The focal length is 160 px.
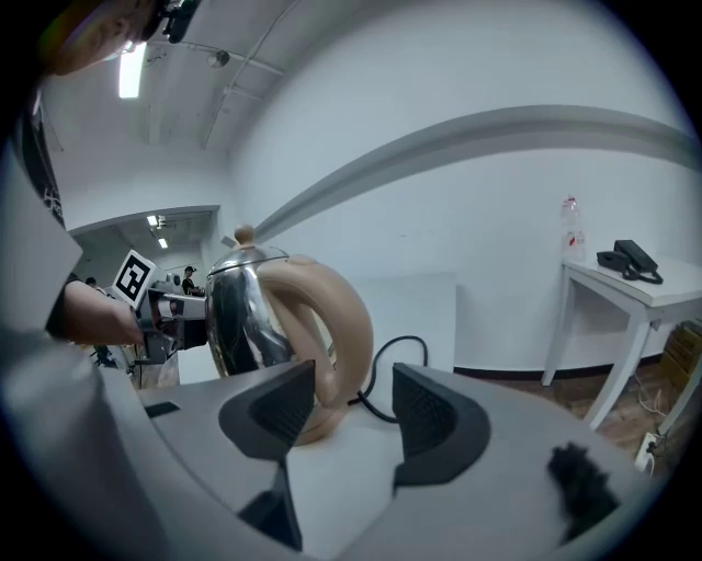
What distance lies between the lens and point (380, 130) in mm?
698

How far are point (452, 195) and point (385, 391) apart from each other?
2.990 feet

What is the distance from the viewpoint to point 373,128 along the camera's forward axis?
713 millimetres

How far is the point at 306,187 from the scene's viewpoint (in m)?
1.084

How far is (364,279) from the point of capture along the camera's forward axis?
1145mm

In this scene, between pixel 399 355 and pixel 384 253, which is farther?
pixel 384 253

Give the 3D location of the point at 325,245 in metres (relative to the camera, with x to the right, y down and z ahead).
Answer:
(-0.215, -0.265, 1.314)

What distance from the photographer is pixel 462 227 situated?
0.735m

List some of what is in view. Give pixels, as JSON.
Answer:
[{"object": "beige handle", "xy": [328, 319]}]

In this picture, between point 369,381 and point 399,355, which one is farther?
point 399,355

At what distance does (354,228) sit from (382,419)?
1.084m

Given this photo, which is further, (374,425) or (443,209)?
(443,209)

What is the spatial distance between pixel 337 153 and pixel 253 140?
1355mm

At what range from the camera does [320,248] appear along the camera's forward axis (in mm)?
1346

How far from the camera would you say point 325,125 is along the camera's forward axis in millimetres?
868

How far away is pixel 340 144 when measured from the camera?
84.6 centimetres

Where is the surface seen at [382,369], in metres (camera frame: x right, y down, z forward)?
(0.048, 0.143, 0.238)

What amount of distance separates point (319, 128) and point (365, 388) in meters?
1.393
